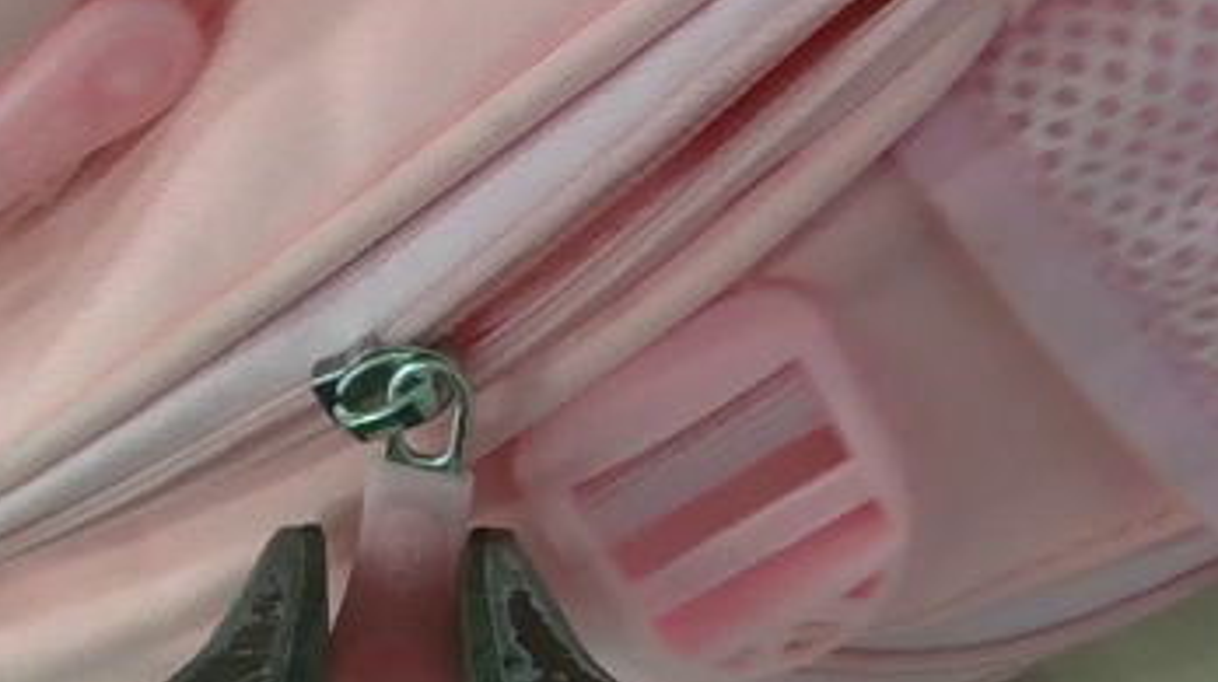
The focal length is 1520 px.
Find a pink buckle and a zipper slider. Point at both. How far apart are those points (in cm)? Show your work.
Pink buckle: at (712, 477), depth ≈ 14.3 cm
Zipper slider: at (390, 389), depth ≈ 13.1 cm
Offset in the image plane ≈ 3.1 cm
Depth offset = 14.3 - 13.1 = 1.2 cm
Straight-line distance = √(offset in the image plane² + depth offset²) = √(3.1² + 1.2²) = 3.3 cm
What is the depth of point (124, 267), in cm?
14.6
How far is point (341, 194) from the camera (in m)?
0.133
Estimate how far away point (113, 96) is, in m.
0.145
